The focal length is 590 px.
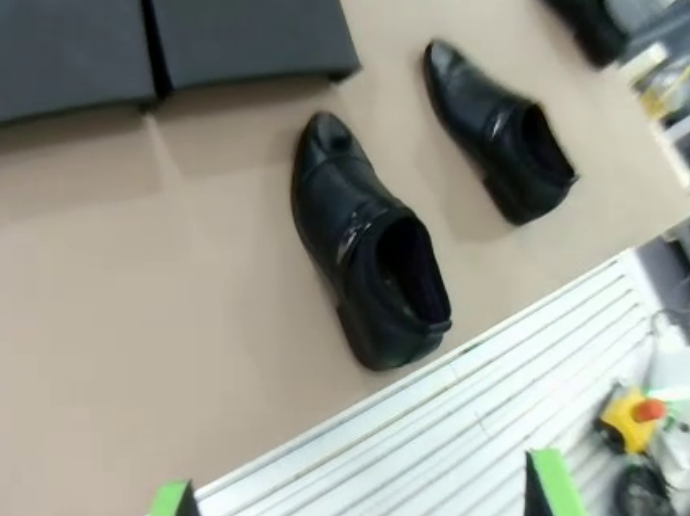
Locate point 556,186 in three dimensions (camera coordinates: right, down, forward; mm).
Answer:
(244, -85, 654)

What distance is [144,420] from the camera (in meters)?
0.445

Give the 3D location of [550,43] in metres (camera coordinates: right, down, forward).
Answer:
(0.353, -0.381, 0.949)

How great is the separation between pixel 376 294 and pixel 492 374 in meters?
0.362

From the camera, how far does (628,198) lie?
0.876 meters

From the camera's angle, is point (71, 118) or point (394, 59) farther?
point (394, 59)

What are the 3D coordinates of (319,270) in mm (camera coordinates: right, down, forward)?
(-24, 12, 570)

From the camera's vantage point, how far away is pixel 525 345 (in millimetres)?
837

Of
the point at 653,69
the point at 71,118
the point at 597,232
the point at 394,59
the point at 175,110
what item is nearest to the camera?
the point at 71,118

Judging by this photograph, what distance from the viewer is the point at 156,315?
1.583ft

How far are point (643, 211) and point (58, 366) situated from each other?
2.837 ft

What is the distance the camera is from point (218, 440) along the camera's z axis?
465 millimetres

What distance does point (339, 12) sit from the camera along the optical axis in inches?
24.14

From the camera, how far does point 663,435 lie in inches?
33.50

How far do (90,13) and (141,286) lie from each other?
251 millimetres

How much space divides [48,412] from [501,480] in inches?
22.58

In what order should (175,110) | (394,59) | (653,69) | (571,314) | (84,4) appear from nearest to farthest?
(84,4), (175,110), (394,59), (571,314), (653,69)

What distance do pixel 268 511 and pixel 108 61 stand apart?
0.476 meters

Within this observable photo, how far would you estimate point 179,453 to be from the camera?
44.7 centimetres

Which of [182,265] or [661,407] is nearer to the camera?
[182,265]

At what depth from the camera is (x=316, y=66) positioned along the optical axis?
0.584 meters

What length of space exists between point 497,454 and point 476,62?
55.3 centimetres

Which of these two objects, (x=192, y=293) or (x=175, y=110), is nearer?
(x=192, y=293)
